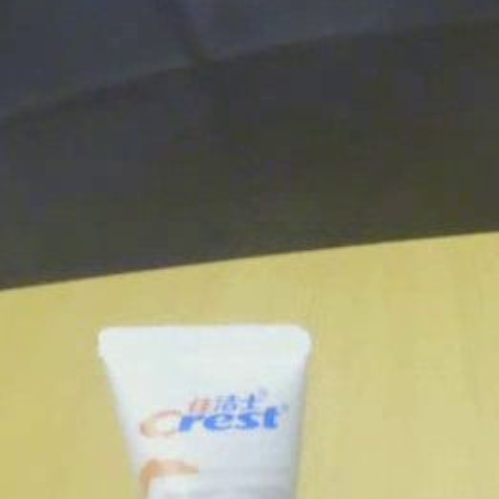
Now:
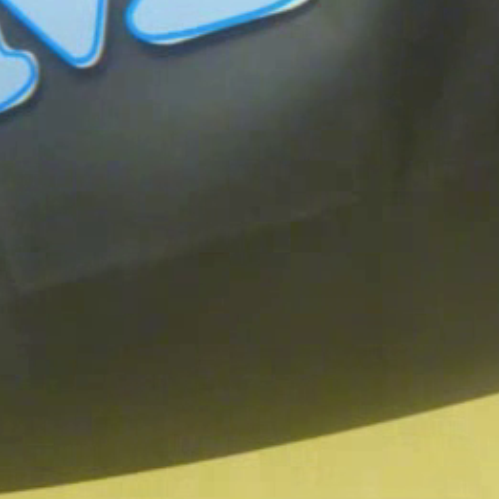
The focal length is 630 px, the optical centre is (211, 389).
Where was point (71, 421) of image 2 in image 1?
[247, 204]
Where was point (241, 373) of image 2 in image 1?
[435, 168]
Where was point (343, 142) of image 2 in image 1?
out of view
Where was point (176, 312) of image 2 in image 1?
[378, 100]
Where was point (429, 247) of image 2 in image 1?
out of view
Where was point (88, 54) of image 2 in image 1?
out of view
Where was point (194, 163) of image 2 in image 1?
out of view
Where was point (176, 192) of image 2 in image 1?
out of view
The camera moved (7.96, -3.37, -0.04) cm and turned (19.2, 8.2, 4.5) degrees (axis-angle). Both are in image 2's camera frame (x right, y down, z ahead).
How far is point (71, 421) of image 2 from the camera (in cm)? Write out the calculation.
Same point in image 1: (247, 204)
Lens distortion: too large to triangulate
Depth by eye ≈ 62.0 cm
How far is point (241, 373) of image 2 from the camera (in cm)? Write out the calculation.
Same point in image 1: (435, 168)
Lens distortion: too large to triangulate
Depth by eye ≈ 55.8 cm
